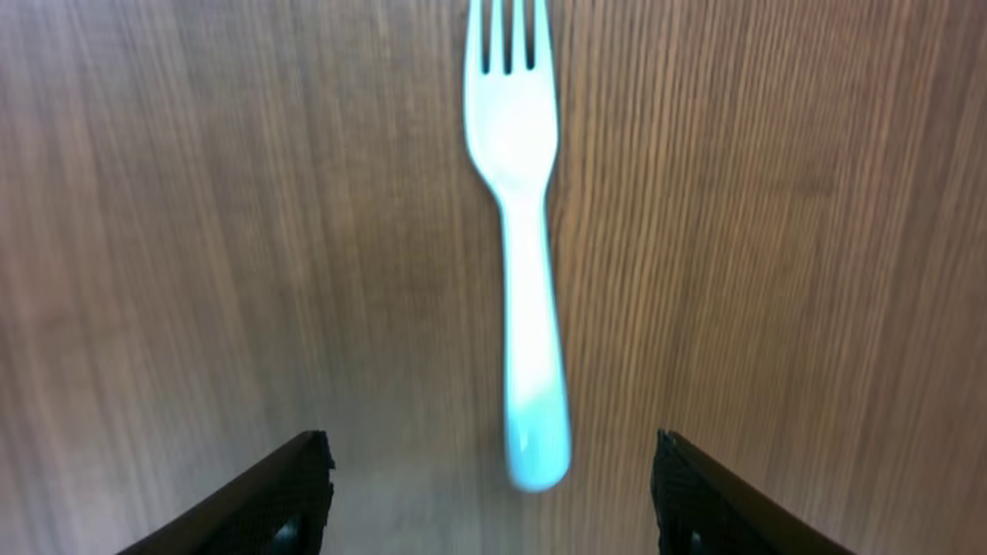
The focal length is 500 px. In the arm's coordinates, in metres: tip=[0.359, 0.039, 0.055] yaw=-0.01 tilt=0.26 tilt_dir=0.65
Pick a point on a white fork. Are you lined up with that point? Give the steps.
White fork: at (509, 99)
Going straight down, the gripper lands at: (446, 319)
Offset right in the image ≈ 0.018 m
Offset up in the image ≈ 0.067 m
Image right, in the arm's axes = (cos(yaw), sin(yaw)) = (cos(-0.01), sin(-0.01)) = (1.000, -0.010)
Image up, in the arm's axes = (-sin(yaw), cos(yaw)) = (0.010, 1.000)
Move = offset right × image right + offset up × image up = 0.018 × (1.000, -0.010) + 0.067 × (0.010, 1.000) = (0.019, 0.067) m
Goal = tip + move = (0.359, 0.039) + (0.019, 0.067) = (0.378, 0.106) m
Length of the move = √(0.019² + 0.067²) = 0.070 m
Lined up (within 0.02 m)? 0.070 ≥ 0.02, so no
